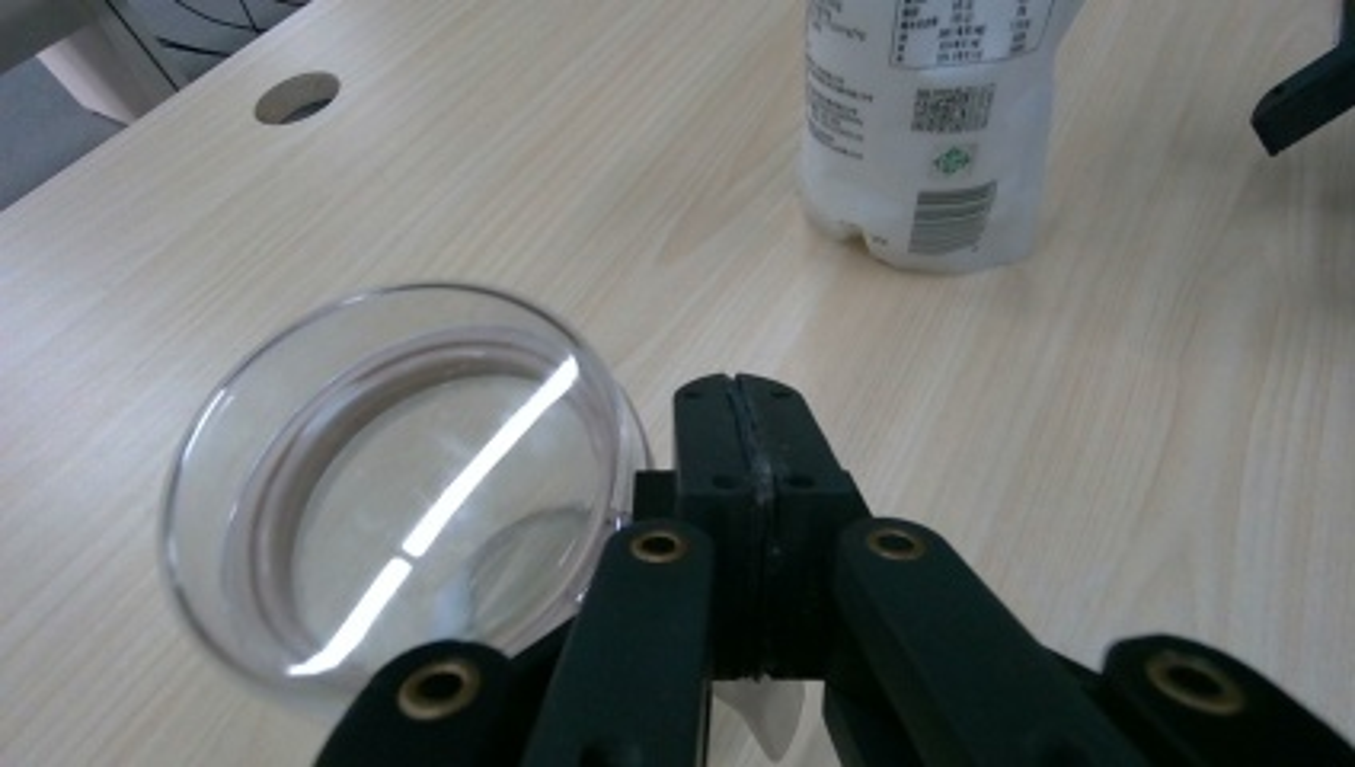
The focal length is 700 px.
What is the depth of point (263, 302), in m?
0.295
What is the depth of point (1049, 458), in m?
0.212
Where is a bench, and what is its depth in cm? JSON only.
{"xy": [480, 177], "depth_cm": 32.4}
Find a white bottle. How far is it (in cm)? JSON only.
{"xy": [928, 135], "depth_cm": 20.1}
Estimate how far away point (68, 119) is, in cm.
145.1
